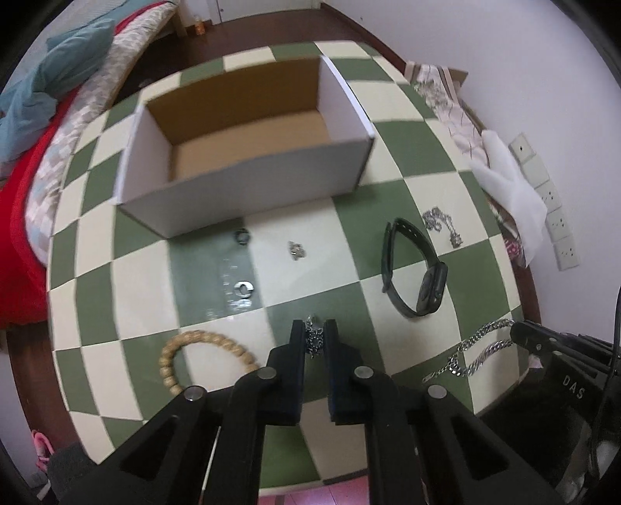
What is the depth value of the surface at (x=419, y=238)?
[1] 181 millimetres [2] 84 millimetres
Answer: [1]
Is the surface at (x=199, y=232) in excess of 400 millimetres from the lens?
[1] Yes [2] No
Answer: [2]
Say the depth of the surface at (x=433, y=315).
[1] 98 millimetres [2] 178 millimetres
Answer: [2]
